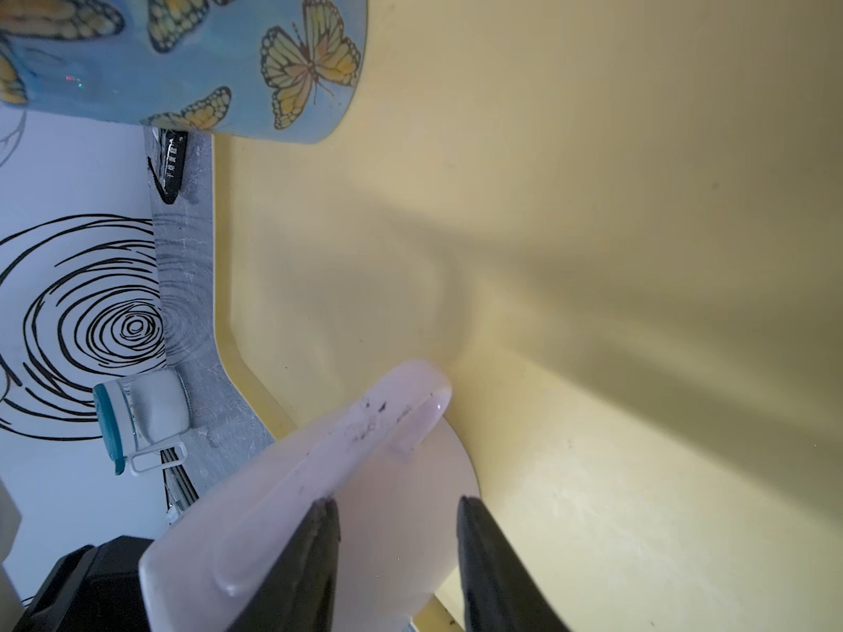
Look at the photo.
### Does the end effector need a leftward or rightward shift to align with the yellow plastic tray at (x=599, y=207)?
Right.

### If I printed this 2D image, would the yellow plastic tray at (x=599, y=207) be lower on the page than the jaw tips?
No.

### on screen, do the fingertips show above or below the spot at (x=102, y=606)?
Above.

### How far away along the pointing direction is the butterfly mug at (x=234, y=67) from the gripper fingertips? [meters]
0.078 m.

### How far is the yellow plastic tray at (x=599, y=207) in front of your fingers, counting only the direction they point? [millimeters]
35 mm.

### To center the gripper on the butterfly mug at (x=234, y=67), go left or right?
Left.

